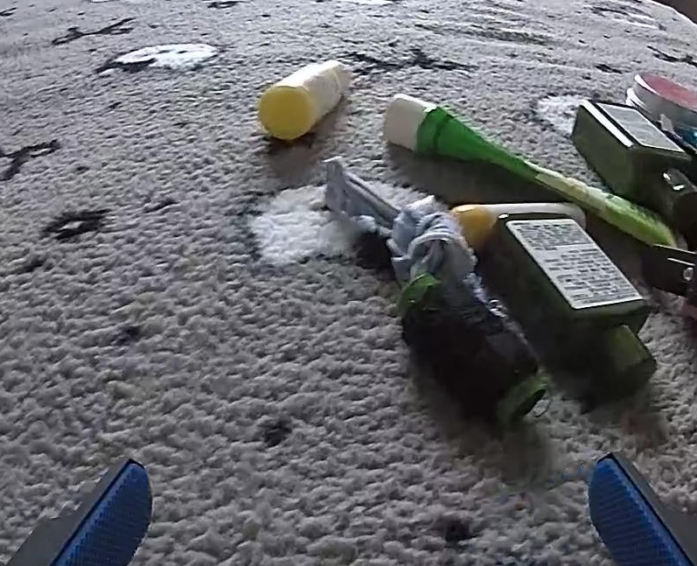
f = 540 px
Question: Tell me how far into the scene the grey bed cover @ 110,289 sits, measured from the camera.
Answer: Approximately 19.0 cm

